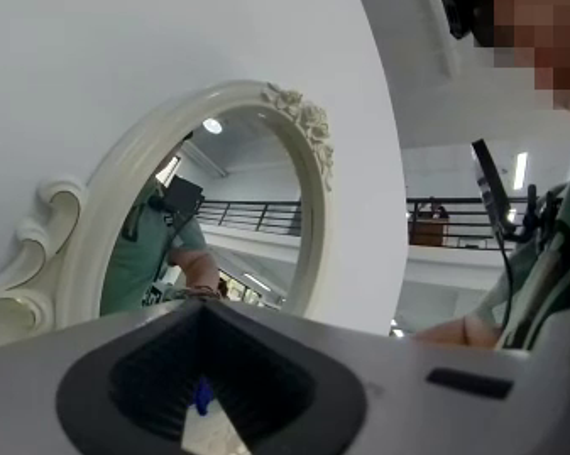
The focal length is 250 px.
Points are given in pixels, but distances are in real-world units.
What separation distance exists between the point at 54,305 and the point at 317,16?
38.30 inches

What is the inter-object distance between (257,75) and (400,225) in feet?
4.811

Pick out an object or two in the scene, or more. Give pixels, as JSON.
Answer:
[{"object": "mirror", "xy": [308, 131]}]

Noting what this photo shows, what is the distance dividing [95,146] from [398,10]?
512.8cm

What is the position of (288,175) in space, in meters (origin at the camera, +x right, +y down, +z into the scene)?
(0.011, -0.122, 0.605)

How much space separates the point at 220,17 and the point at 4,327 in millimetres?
575

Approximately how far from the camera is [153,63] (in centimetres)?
27.5

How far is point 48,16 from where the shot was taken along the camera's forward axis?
0.146 meters

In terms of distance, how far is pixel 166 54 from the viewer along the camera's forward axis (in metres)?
0.290

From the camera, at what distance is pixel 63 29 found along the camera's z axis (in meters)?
0.166

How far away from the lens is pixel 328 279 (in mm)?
782

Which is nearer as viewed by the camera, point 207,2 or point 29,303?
point 29,303

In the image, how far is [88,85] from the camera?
0.212 m

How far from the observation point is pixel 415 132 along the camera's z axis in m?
5.040

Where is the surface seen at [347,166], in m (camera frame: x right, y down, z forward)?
(0.208, -0.191, 0.845)

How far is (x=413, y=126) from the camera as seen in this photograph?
16.201 ft

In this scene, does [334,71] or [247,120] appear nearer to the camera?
[247,120]

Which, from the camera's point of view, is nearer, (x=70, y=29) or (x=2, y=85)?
(x=2, y=85)
